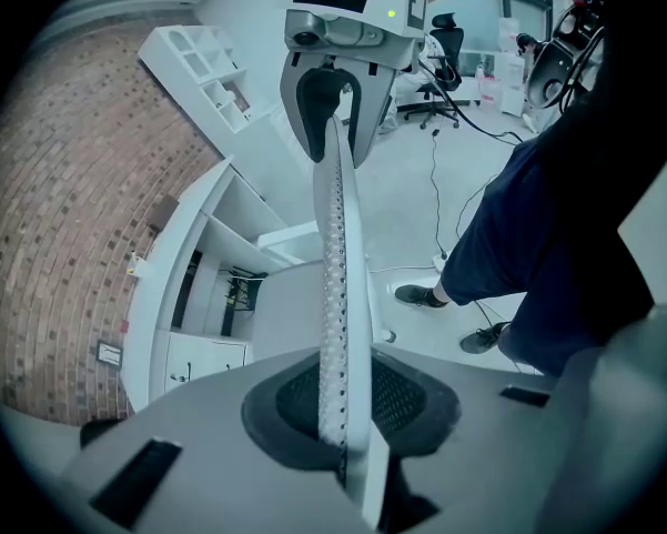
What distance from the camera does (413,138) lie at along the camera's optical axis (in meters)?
1.319

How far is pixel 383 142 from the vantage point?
1.435 m

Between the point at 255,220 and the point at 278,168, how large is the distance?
61.3 cm

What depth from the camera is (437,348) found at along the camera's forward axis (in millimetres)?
667

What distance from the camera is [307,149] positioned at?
0.499 feet

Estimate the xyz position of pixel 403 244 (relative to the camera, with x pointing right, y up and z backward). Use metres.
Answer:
(0.412, 0.131, -0.936)

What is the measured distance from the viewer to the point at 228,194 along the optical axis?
2.915 ft

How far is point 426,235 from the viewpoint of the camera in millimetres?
902

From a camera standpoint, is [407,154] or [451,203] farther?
[407,154]

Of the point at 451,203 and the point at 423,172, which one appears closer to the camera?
the point at 451,203

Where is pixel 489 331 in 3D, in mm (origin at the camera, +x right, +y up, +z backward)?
(689, -294, -547)

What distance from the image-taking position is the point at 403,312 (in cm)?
79.5

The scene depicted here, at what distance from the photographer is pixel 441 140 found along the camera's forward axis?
118.5cm

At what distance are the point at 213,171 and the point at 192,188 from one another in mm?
212

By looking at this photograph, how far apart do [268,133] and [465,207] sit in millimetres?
1528

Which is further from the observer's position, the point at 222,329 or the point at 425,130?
the point at 425,130

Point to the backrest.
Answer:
(333, 260)

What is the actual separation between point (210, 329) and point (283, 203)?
4.056 feet
